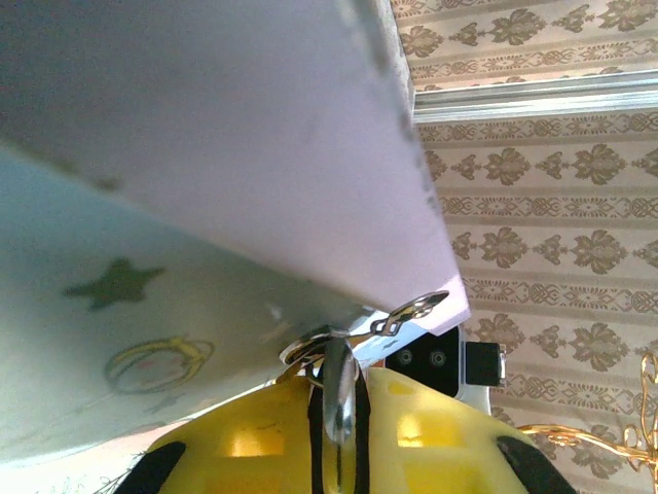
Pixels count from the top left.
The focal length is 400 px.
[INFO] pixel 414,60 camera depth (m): 0.647
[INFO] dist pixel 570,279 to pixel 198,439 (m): 0.660
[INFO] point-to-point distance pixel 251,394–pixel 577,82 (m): 0.751
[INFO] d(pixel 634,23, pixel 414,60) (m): 0.292
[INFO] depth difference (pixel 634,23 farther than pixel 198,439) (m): 0.459
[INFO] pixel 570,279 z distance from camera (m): 0.603
